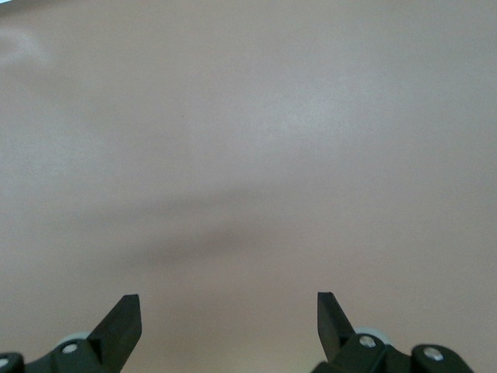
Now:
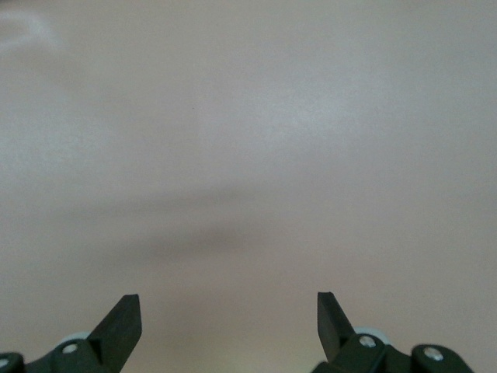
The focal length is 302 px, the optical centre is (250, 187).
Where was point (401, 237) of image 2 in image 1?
[396, 236]
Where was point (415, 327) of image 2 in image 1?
[415, 326]
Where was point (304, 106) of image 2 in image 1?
[292, 110]
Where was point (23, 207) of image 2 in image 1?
[20, 221]
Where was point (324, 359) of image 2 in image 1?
on the gripper
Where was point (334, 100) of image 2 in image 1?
[322, 102]
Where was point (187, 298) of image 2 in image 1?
[185, 305]
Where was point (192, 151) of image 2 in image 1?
[183, 158]
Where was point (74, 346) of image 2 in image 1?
on the gripper
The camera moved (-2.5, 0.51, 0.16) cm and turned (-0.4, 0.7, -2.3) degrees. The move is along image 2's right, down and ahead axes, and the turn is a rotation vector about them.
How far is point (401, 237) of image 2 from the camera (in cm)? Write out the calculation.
Match in image 1: (396, 236)
Lens distortion: small
With the camera's turn undone = (396, 236) rotated by (0.4, -0.7, 2.3) degrees = (389, 239)
Parallax in x = 389 − 401 = -12 px
Pixels from centre = 389 − 250 = 139 px
Depth = (focal length × move right − pixels from centre × move ahead) ÷ parallax = (302 × (-2.5) − 139 × 0.16) ÷ (-12) = (-755 − 22.24) ÷ (-12) = -777.24 ÷ (-12) = 64.8 cm
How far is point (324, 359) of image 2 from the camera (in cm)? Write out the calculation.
Match in image 1: it moves with the camera, so can't triangulate
Estimated depth ≈ 70.1 cm
